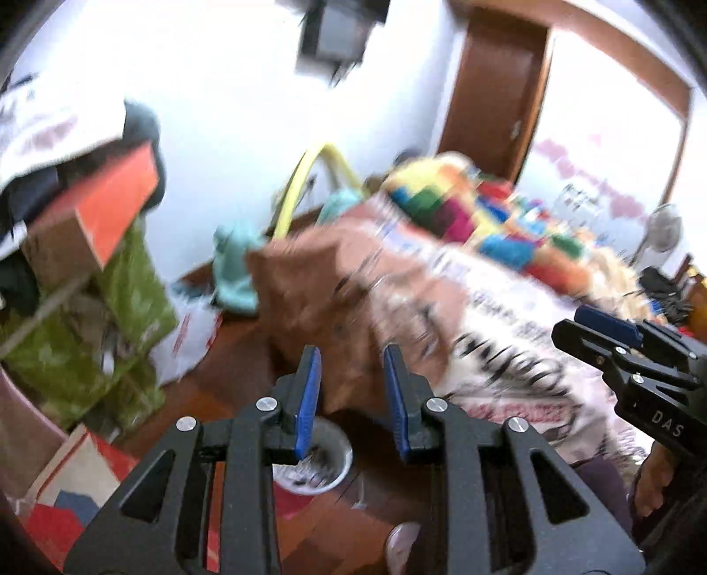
Find the depth of the brown door located at (494,83). A rough figure will do.

Roughly 78 inches.

Give me the range from the camera to the point at (222,355). A rough figure will do.

The camera is 33 inches from the point at (222,355).

If I drew a straight line from the point at (222,355) to the point at (359,78), how long would it be? A rough figure will do.

Just about 62 inches.

Would the point at (472,146) be farther from the viewpoint than the point at (545,370)?

Yes

Can you tell if the point at (457,143) is more than 72 inches away from the camera?

Yes

In terms of distance to the camera, which is greater: the point at (245,430) or the point at (338,291)?

The point at (338,291) is further.

